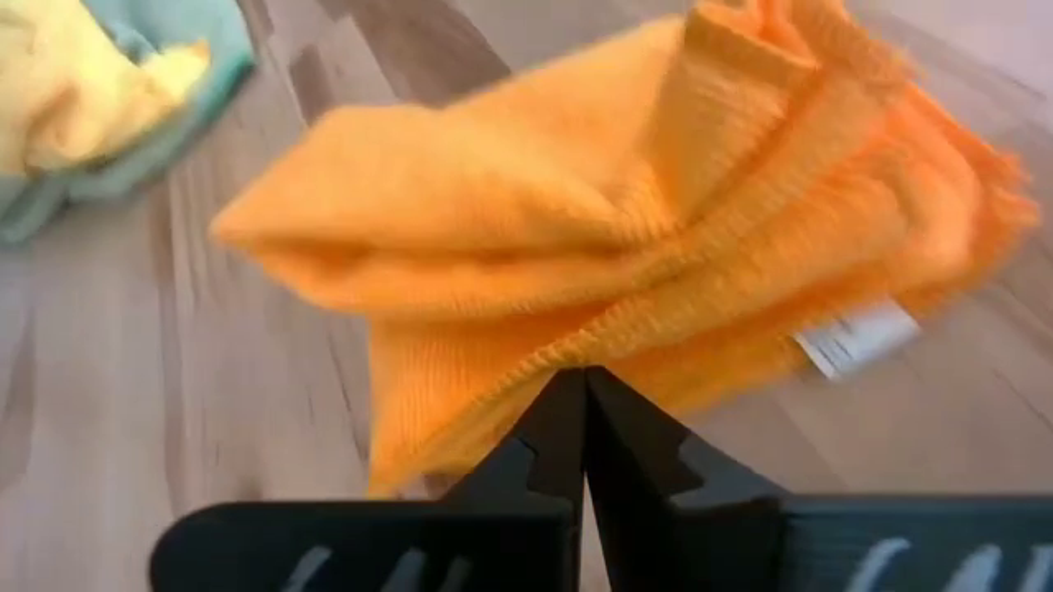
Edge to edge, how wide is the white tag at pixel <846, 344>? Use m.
0.010

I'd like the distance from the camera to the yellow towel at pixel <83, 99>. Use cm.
26.0

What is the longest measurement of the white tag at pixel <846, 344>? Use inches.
0.8

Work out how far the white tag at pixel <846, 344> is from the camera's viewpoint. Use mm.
113

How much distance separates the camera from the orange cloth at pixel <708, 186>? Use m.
0.107

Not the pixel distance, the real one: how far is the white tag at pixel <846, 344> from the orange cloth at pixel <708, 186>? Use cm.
4.6

